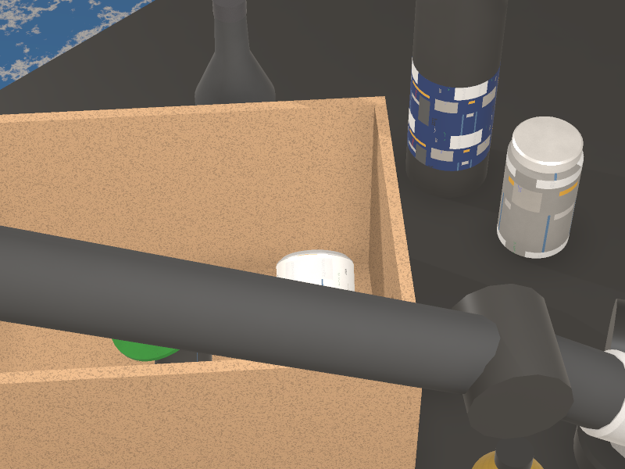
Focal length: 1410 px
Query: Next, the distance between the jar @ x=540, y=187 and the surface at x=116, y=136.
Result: around 0.41 meters
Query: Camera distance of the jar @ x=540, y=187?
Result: around 1.36 meters
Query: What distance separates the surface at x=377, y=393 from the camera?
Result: around 1.11 meters
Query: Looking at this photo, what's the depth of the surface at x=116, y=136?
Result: around 1.28 meters
